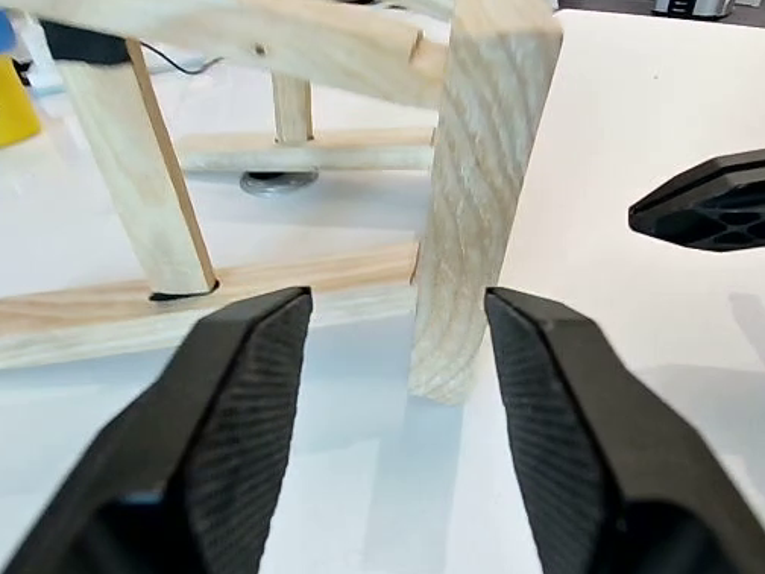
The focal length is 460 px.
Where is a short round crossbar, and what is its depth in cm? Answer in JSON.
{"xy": [132, 161], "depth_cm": 16.8}
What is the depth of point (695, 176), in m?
0.156
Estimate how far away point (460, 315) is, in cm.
15.9
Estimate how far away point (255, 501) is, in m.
0.070
